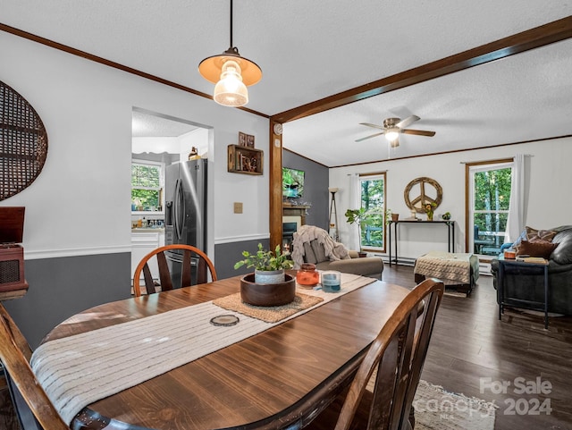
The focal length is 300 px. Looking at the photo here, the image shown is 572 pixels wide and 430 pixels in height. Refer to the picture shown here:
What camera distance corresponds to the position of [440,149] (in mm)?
6082

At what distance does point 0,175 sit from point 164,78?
1.50m

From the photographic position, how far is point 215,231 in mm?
3244

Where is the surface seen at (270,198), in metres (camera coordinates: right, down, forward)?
(-0.20, -0.22, 3.85)

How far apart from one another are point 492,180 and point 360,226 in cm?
286

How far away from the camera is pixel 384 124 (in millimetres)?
4520

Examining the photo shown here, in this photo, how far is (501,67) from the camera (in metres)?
3.12

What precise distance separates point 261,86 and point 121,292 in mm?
2305

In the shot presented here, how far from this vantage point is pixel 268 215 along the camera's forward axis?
3850 mm

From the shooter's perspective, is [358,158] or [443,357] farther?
[358,158]

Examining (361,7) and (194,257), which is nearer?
(361,7)

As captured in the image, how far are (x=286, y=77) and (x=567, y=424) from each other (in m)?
3.11

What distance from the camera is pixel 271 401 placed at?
67 centimetres

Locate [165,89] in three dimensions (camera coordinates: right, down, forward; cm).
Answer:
(-115, -120, 285)

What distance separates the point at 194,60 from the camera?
98.3 inches

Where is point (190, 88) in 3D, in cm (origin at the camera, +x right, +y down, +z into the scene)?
(-95, -127, 298)

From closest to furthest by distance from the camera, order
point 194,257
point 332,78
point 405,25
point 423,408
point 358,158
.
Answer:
point 423,408 → point 405,25 → point 332,78 → point 194,257 → point 358,158

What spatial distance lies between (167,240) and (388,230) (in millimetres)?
4963

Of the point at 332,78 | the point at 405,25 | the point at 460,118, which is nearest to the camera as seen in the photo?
the point at 405,25

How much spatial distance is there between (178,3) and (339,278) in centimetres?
194

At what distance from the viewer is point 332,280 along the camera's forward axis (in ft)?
5.19

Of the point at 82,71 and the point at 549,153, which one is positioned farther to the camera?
the point at 549,153

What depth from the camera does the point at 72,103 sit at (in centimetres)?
229
